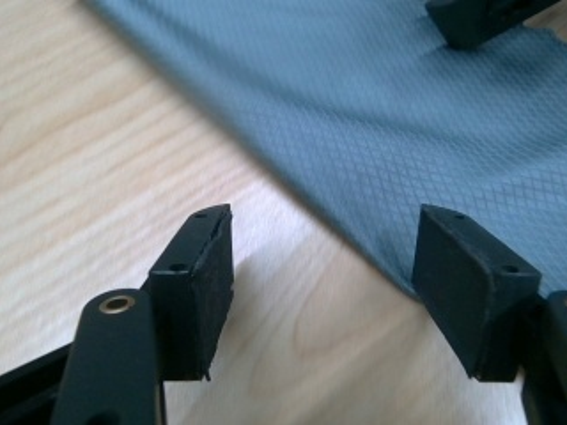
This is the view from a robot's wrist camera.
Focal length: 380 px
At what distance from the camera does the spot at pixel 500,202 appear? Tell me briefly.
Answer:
About 10.2 cm.
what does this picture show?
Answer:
a close-up of black gripper fingers over a light wood-grain surface with a piece of blue fabric lying on it.
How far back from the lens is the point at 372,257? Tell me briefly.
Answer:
About 10.9 cm.
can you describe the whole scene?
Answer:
a blue textured cloth lies across a pale wood-grain surface, its edge running diagonally from the upper left toward the lower right. two black gripper fingers reach in from the bottom corners, and the right one is over or against the cloth's edge. another black object is partly visible on the cloth at the top right.
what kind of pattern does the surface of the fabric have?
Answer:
a fine diamond-like grid texture
